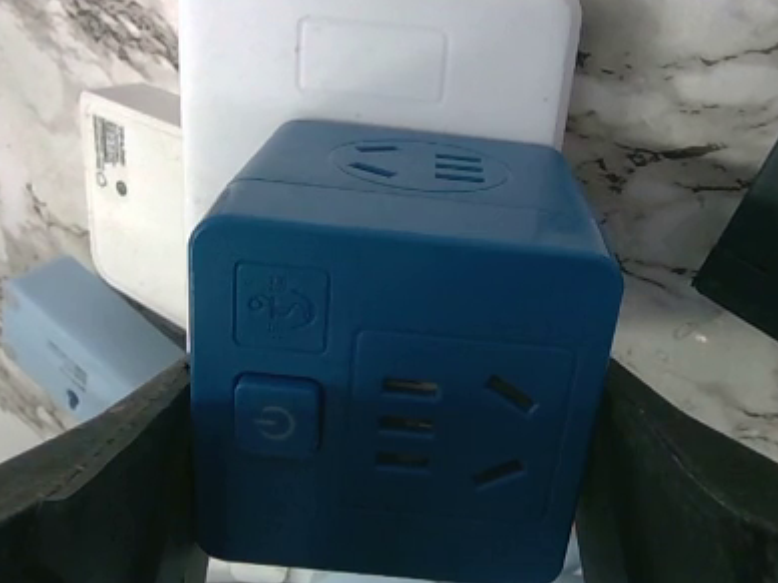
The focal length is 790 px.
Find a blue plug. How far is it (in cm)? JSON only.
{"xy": [408, 293], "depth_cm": 10.8}
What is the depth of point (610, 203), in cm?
18.1
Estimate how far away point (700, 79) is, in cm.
16.1
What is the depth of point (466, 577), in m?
0.12
